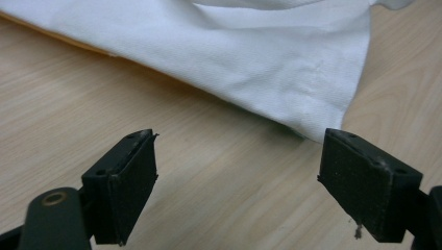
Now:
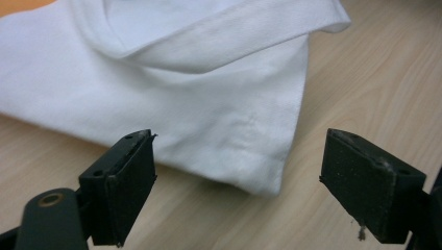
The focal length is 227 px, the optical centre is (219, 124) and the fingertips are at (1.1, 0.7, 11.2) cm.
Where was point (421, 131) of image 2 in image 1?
out of view
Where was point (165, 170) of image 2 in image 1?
[227, 107]
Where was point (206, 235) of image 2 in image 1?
[253, 180]
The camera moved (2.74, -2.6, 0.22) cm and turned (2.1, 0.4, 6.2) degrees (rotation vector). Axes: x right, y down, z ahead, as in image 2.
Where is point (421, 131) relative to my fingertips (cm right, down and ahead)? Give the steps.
In image 1: out of view, so can't triangulate
Estimated depth ≈ 16.9 cm
Right of the camera ≈ 15.2 cm
Down from the camera ≈ 0.5 cm
From the fingertips = (right, down, depth) - fingertips = (15.2, 0.5, 16.9) - (1.1, 0.7, 11.2) = (14.1, -0.2, 5.7) cm
Between the fingers? no
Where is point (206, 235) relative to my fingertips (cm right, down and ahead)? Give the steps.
In image 1: (253, 180)
Lens distortion: small
Without the rotation = (253, 180) rotated by (-2.1, -0.4, -6.2) degrees = (258, 185)
Disparity in x = 258 - 206 = 52 px
Pixels from centre = 258 - 219 = 39 px
Depth = (focal length × move right - pixels from centre × move ahead) / disparity = (227 × 2.74 - 39 × 0.22) / 52 = (621.98 - 8.58) / 52 = 613.4 / 52 = 11.8 cm
Right of the camera = (x - centre x) × depth / focal length = (206 - 219) × 11.8 / 227 = -0.7 cm
Down from the camera = (y - centre y) × depth / focal length = (235 - 124) × 11.8 / 227 = 5.8 cm
From the fingertips = (right, down, depth) - fingertips = (-0.7, 5.8, 11.8) - (1.1, 0.7, 11.2) = (-1.8, 5.1, 0.6) cm
Between the fingers? no
